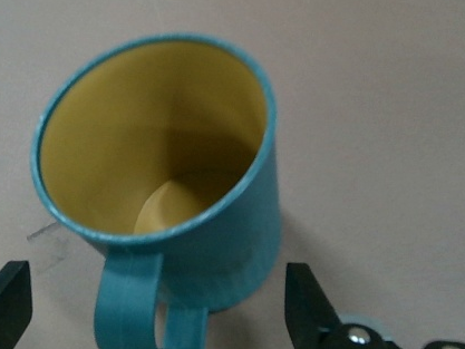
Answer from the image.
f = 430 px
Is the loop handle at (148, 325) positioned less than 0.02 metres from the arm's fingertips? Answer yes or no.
No

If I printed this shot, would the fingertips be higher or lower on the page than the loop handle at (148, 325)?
Higher

